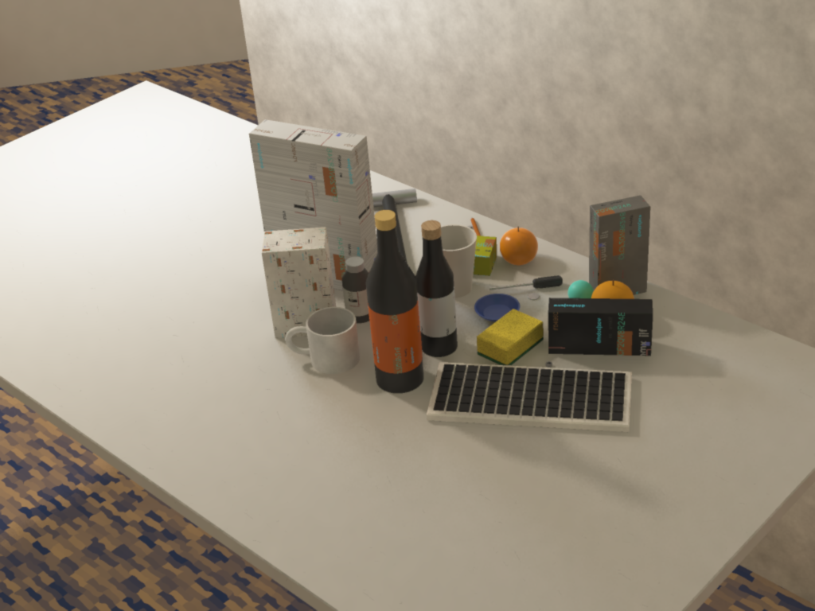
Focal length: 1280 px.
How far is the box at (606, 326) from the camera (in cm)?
198.8
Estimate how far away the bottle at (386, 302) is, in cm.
192.0
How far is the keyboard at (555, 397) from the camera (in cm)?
193.9
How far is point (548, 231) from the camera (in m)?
2.784
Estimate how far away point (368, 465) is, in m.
1.865
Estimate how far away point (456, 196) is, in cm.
294.1
